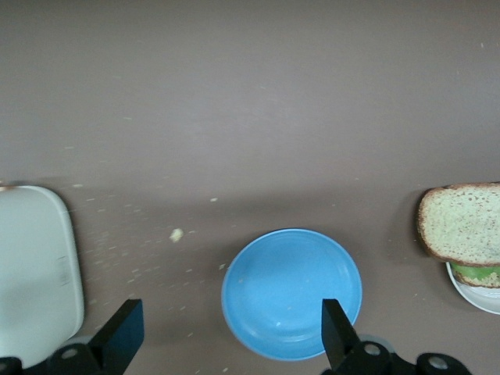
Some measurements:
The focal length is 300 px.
### Is the top slice less than 60cm from where the fingers end?
Yes

